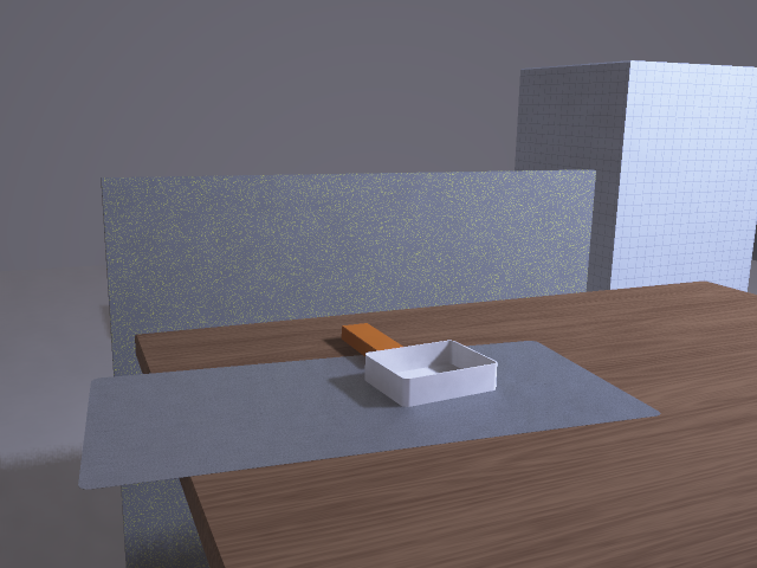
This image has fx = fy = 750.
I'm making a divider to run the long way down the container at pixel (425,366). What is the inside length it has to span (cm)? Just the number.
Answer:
11.4
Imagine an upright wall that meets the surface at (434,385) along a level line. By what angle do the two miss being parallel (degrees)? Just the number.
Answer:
0
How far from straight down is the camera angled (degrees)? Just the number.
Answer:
77
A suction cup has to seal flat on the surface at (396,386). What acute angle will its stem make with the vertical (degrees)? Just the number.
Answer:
90
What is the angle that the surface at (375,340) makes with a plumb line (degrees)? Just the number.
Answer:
89
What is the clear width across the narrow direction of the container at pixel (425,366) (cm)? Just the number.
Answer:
8.8
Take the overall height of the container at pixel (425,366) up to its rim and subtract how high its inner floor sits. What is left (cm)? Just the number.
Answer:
2.8
